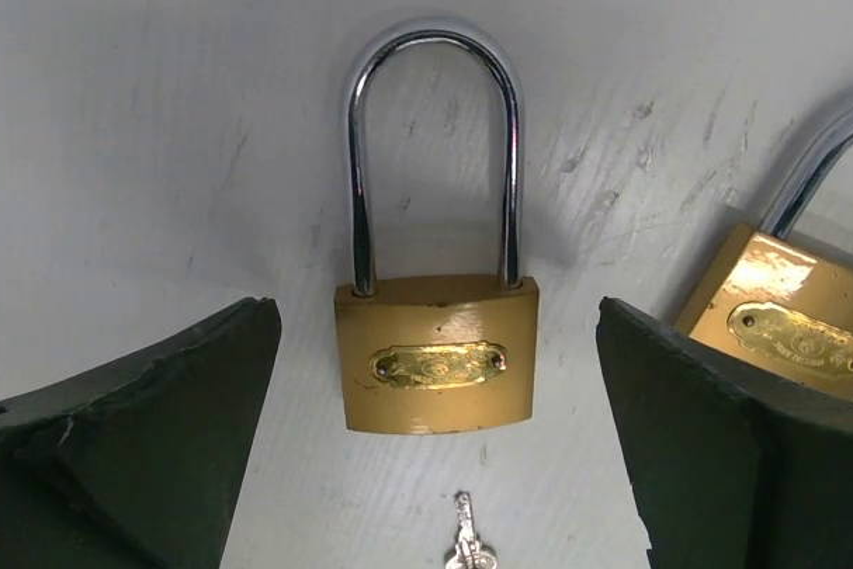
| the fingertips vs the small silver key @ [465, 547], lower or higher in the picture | higher |
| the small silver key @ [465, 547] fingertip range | 11.2 cm |
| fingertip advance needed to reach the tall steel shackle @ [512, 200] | 2.3 cm |
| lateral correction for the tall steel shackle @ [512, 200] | right |
